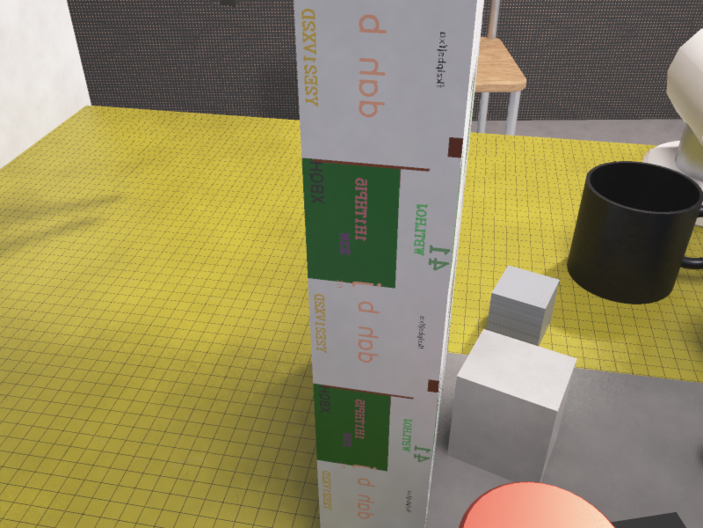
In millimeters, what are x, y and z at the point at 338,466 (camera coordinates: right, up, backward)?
(-6, -101, -334)

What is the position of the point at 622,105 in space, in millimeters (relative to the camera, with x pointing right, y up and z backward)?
(1097, 642, -2701)

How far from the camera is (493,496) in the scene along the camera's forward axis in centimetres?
28.5

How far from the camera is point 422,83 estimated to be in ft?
0.708

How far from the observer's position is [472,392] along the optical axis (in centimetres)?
38.7

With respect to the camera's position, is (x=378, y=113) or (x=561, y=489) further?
(x=561, y=489)

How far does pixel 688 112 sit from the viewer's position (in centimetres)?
63.8

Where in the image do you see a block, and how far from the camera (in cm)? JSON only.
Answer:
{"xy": [509, 407], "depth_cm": 37.9}

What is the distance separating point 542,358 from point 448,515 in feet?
0.351

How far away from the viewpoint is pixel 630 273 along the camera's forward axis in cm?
54.0

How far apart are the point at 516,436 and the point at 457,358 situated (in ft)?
0.381

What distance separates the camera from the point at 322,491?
0.348 metres

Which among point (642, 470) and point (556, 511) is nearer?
point (556, 511)

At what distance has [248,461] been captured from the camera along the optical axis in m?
0.425

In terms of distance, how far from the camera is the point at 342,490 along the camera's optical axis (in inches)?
13.57

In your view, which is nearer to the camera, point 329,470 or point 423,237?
point 423,237

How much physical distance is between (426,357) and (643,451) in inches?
8.95

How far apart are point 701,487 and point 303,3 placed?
14.57 inches
